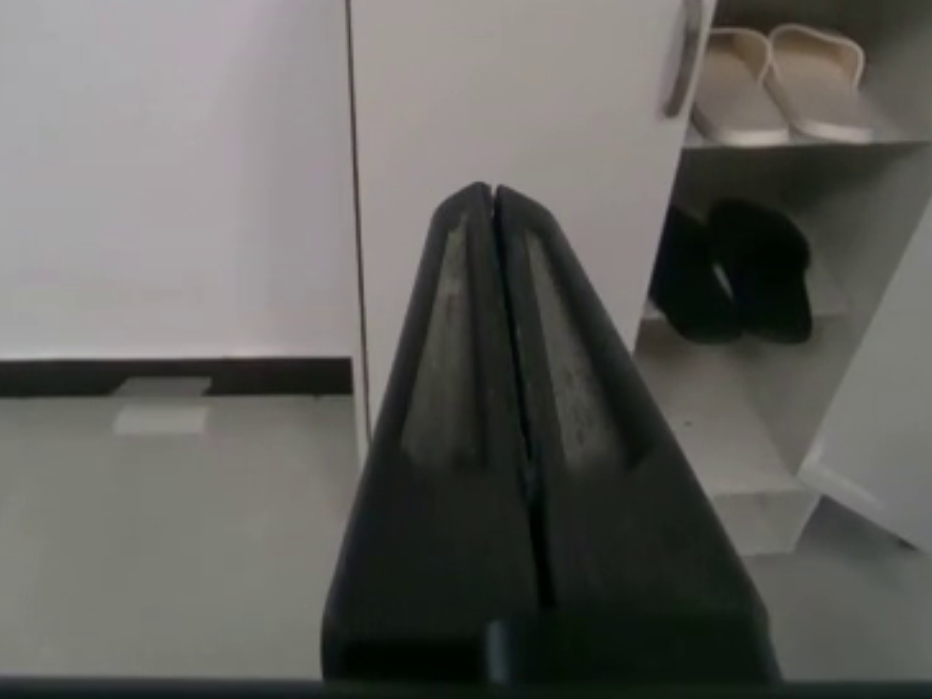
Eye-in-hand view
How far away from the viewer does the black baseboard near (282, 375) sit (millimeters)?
1116 millimeters
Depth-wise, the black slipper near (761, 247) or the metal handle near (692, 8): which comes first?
the metal handle
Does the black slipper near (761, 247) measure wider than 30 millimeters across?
yes
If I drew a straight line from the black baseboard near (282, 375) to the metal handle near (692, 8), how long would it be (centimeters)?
76.9 centimeters
